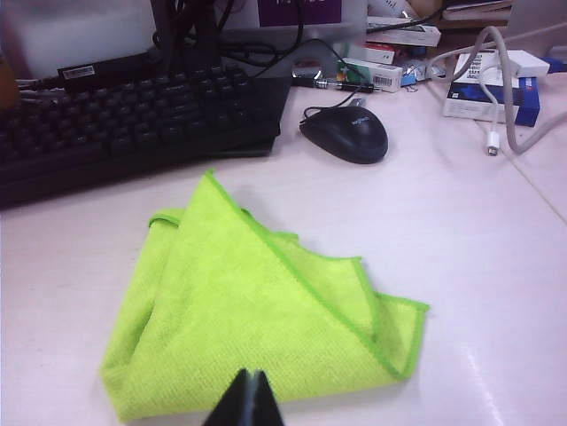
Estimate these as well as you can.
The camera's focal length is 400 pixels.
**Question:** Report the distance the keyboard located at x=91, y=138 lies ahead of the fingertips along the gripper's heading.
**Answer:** around 31.1 cm

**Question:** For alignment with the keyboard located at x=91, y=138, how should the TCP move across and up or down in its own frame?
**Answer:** left by 18.6 cm, down by 4.6 cm

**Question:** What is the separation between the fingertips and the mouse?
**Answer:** around 33.2 cm

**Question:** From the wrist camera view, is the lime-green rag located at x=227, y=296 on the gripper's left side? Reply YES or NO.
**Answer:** YES

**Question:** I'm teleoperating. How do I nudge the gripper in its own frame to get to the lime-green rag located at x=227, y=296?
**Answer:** left by 2.9 cm, down by 7.8 cm, forward by 11.8 cm

